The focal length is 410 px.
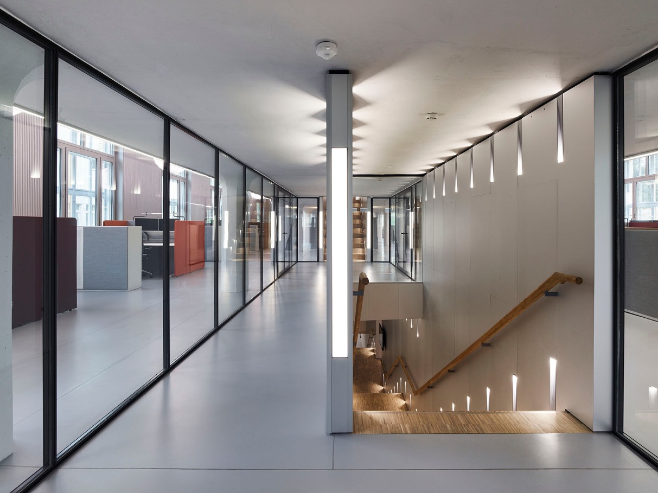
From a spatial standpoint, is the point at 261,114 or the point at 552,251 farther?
the point at 261,114

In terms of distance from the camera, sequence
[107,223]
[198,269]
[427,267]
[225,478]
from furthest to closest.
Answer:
[427,267] > [198,269] > [107,223] > [225,478]

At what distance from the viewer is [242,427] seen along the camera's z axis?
10.8 feet

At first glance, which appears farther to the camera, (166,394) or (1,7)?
(166,394)

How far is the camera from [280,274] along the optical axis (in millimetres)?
12727

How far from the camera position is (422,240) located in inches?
412

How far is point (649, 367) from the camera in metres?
2.70

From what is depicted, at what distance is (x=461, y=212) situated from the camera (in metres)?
7.02

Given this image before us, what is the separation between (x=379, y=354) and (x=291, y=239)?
6751mm

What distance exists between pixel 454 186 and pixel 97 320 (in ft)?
19.4

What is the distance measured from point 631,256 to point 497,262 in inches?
95.1

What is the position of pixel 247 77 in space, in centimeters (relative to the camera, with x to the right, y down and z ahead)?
(-64, -135, 332)

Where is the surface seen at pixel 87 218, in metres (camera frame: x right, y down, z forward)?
(-1.90, -0.22, 3.40)

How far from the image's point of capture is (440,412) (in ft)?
11.5

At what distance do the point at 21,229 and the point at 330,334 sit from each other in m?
2.10

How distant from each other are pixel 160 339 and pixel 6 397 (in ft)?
7.43

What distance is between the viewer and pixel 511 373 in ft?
15.6

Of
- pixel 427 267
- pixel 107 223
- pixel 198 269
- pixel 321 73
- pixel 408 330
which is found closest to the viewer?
pixel 321 73

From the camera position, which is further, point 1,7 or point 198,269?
point 198,269

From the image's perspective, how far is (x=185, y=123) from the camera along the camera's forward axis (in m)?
4.98

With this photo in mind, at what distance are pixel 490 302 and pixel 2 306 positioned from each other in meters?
5.11

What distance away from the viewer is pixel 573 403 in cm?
335

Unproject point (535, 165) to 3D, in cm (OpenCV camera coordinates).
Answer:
(214, -84, 412)
